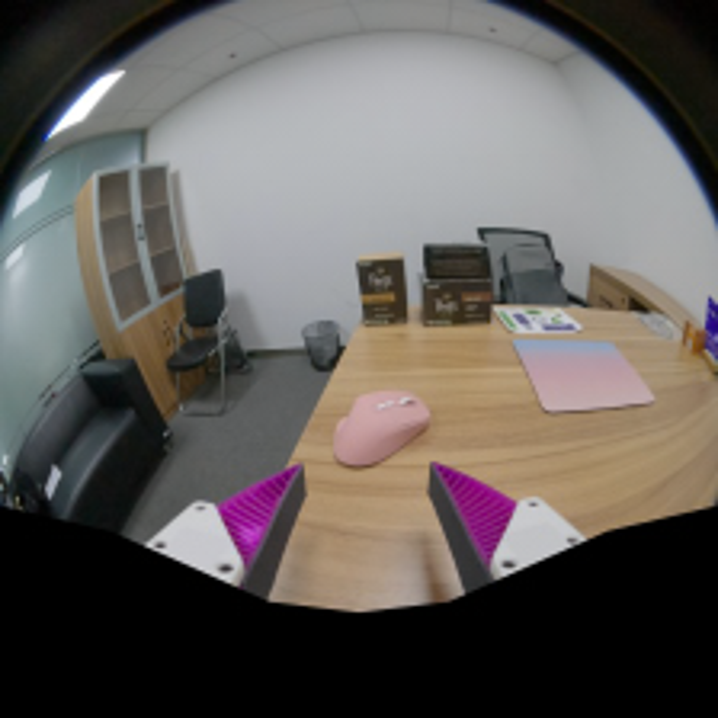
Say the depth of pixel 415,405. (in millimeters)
326 mm
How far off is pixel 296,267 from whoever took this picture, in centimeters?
200.6 cm
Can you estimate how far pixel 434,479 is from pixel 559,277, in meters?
1.376 m
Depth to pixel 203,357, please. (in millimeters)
1693 mm
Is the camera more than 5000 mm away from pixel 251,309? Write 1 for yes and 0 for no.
0
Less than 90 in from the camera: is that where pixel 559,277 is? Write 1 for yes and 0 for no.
1
